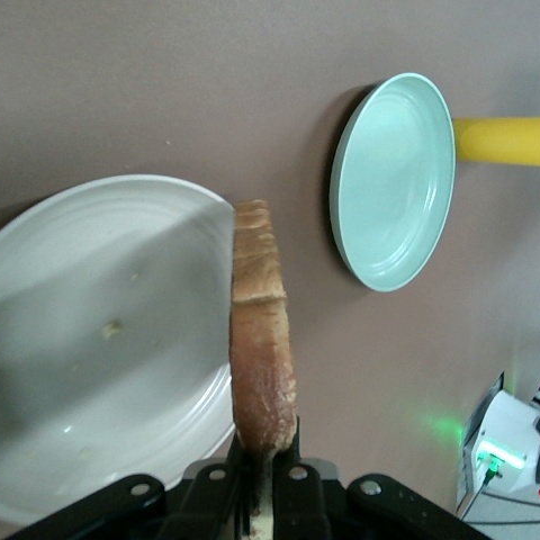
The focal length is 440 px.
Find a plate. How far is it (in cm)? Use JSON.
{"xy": [393, 171], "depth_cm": 42.6}
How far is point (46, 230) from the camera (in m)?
0.208
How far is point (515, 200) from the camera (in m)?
0.728
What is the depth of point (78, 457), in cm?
24.6
